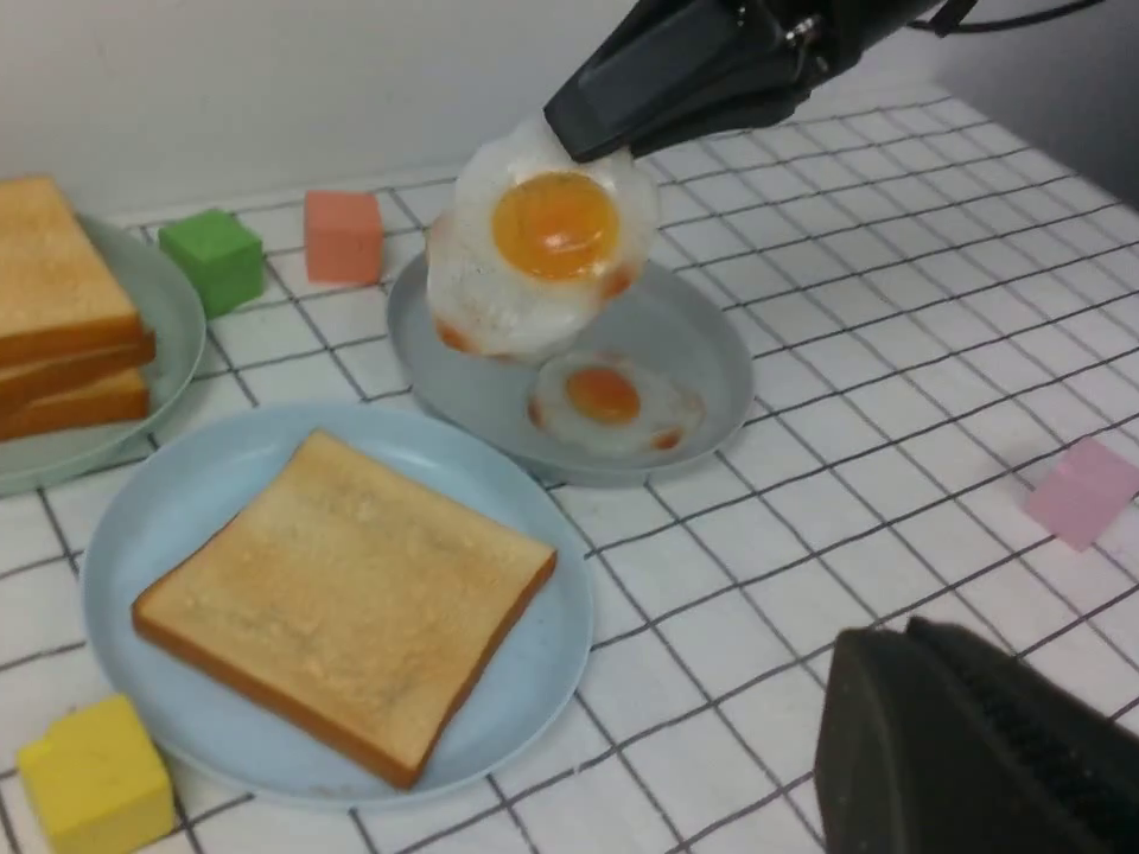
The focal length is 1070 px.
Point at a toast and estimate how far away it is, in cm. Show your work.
Pixel: (344, 603)
Endpoints: (228, 522), (481, 671)
Span in the image = sqrt((481 - 228)^2 + (671 - 522)^2) = 294 px
True span ≈ 11.0 cm
Depth = focal length * true span / span in the image = 1070 * 11.0 / 294 = 40.0 cm
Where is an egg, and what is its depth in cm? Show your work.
Pixel: (540, 239)
Endpoints: (491, 356), (572, 161)
Span in the image = sqrt((572 - 491)^2 + (356 - 161)^2) = 211 px
True span ≈ 6.6 cm
Depth = focal length * true span / span in the image = 1070 * 6.6 / 211 = 33.5 cm
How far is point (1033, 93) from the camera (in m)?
0.963
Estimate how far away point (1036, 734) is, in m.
0.094
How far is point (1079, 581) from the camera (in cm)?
49.6
